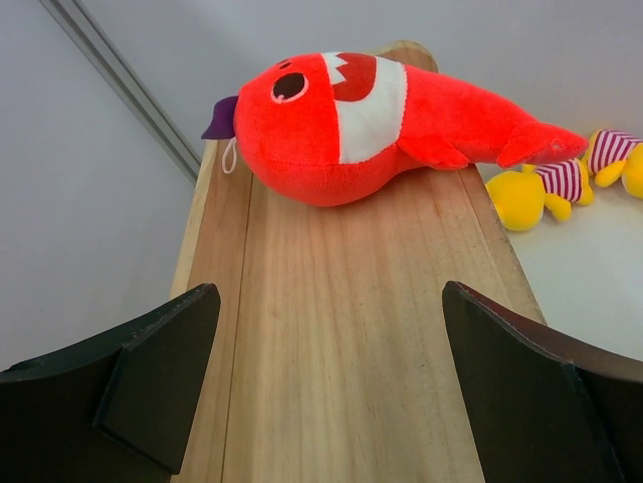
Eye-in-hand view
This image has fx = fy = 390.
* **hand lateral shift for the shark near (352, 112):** right 0.013 meters
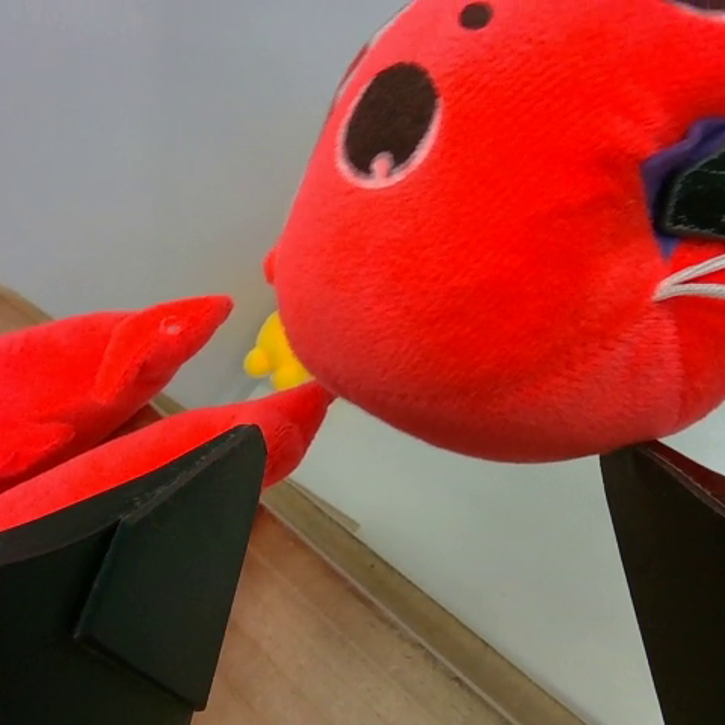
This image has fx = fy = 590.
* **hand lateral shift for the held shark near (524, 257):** right 0.016 meters
